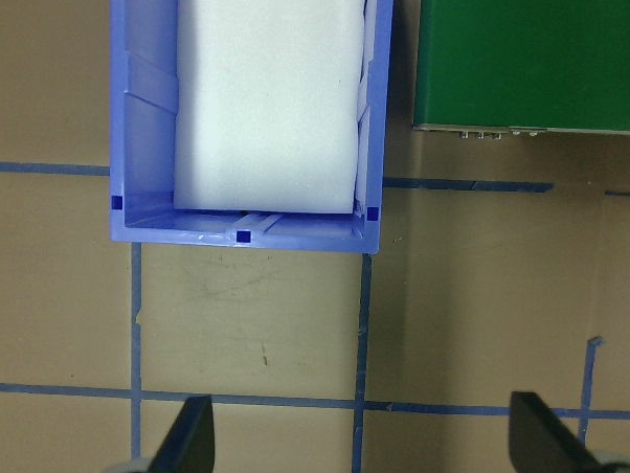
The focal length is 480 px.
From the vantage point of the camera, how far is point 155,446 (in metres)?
0.534

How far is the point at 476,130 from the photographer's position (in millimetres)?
411

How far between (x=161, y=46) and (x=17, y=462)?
478 mm

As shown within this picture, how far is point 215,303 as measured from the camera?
51.0 centimetres

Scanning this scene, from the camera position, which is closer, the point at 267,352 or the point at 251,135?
the point at 251,135

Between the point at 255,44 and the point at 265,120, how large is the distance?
0.069m

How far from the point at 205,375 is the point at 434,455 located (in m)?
0.261

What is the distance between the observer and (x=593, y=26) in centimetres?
39.3

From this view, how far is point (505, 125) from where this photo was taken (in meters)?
0.405

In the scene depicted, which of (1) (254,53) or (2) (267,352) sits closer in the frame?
(1) (254,53)

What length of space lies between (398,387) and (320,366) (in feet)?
0.279

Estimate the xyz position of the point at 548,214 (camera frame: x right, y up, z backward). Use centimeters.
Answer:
(23.5, 2.3, -48.4)

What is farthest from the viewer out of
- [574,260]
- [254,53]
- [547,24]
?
[574,260]

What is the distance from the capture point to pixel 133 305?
514 millimetres

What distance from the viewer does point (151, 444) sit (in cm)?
53.4

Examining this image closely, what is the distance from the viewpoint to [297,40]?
1.441 feet

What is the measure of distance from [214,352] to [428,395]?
0.762 feet

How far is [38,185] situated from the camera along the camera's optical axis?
502mm

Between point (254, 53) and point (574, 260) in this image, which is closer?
point (254, 53)

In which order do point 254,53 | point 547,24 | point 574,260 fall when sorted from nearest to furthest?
point 547,24 → point 254,53 → point 574,260

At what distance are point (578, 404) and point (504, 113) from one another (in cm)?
32.2

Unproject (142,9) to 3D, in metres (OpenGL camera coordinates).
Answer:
(-0.133, 0.175, -0.373)

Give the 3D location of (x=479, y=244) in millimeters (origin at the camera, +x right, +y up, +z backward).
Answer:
(168, -8, -491)
